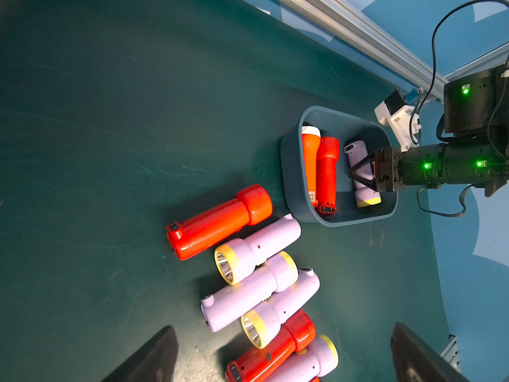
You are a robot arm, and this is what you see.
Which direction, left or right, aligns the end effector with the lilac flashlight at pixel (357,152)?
right
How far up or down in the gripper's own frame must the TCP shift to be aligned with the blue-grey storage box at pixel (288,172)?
2.1 centimetres down
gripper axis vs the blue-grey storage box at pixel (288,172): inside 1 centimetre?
no
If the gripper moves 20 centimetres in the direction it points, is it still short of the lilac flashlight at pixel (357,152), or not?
yes
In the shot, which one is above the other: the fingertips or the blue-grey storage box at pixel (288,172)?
the blue-grey storage box at pixel (288,172)
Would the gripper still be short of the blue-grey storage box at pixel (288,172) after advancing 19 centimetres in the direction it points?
yes
